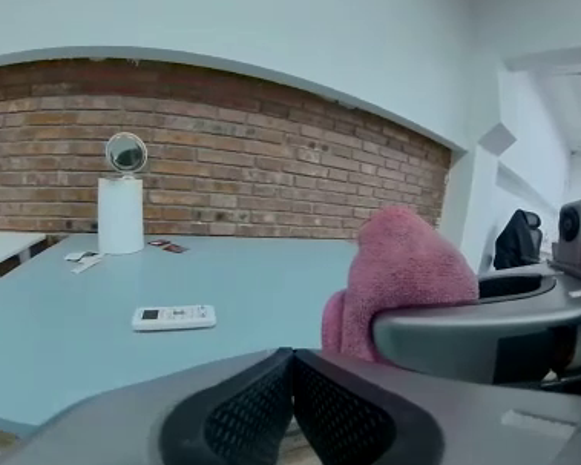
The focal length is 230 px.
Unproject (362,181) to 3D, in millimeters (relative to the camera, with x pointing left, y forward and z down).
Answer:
(-378, 1169, -267)

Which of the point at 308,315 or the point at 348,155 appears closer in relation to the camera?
the point at 308,315

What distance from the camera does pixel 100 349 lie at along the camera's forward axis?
0.794 ft

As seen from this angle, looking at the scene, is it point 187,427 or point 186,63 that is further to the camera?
point 186,63

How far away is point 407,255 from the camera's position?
0.105 m

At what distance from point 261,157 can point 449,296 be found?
3.085 feet

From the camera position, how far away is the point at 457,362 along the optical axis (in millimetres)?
69

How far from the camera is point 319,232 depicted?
1124mm

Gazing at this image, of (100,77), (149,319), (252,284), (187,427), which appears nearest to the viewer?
(187,427)

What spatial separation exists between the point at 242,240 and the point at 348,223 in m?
0.565

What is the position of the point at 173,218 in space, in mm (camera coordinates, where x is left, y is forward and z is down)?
(459, 855, -55)

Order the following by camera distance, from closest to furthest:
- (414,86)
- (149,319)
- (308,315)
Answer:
(149,319), (308,315), (414,86)

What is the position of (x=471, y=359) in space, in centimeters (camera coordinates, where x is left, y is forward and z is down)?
(-6.6, 6.5, 4.6)

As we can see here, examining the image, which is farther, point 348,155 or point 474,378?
point 348,155

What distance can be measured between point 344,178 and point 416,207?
1.990ft

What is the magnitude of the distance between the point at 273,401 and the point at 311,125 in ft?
3.552

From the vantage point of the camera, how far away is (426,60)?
104.0cm

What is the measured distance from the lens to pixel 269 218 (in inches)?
39.73

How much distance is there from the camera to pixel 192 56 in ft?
2.168

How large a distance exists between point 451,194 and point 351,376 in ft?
5.894

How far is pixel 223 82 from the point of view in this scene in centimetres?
82.1

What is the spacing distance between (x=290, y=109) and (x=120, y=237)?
828 mm

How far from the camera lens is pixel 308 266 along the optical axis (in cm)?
71.5
